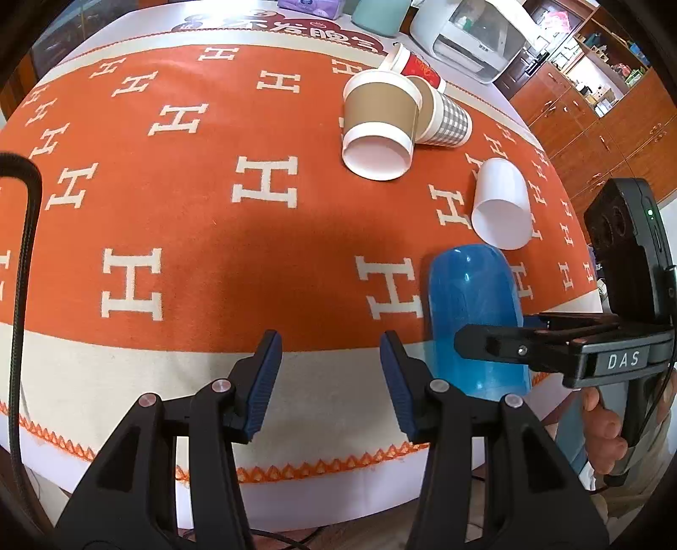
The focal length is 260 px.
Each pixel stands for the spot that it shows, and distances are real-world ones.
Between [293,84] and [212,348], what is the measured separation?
0.877 ft

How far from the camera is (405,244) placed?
0.650 ft

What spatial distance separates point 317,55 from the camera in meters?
0.278

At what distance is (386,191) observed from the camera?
21.2cm

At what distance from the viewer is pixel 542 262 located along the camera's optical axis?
0.271 meters

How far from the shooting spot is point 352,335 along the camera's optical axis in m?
0.160

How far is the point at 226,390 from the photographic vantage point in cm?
7.5

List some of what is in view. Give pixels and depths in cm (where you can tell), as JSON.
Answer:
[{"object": "white appliance", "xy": [470, 33]}, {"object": "red cup", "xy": [417, 65], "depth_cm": 23.5}]

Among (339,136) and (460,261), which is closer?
(460,261)

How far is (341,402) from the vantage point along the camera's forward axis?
0.469ft

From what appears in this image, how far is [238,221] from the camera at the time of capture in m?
0.162

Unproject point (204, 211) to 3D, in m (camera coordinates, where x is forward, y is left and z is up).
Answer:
(0.157, 0.085, 0.037)

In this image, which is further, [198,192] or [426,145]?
[426,145]

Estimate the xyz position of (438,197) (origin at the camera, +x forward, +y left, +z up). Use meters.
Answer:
(0.232, -0.103, 0.066)

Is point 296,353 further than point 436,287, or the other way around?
point 436,287

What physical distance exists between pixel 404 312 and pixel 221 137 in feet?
0.648

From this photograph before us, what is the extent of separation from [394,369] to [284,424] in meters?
0.079

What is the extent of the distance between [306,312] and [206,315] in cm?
6.0
